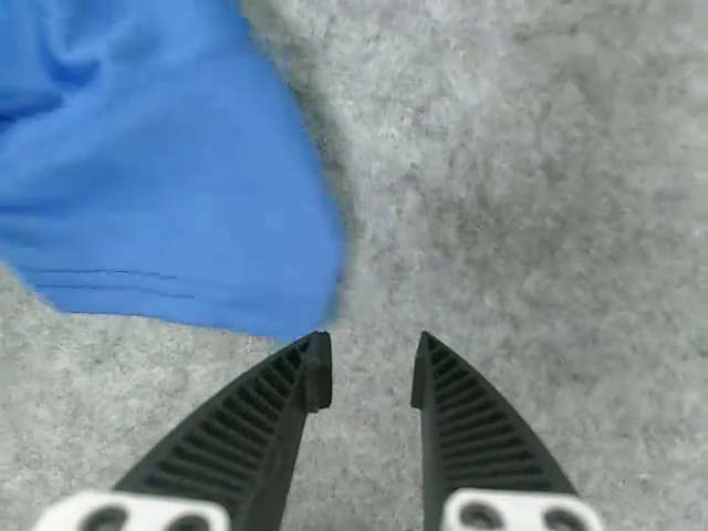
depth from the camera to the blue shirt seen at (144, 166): 17.6 cm
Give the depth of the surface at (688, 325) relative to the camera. 20.6 cm
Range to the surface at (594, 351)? 20.4 cm
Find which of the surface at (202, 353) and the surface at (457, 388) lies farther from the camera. the surface at (202, 353)
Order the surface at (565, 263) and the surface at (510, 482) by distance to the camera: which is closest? the surface at (510, 482)
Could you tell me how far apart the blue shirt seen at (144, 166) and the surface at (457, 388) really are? 13.4 cm
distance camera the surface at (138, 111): 17.1 cm
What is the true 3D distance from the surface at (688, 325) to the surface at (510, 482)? 16.6 cm
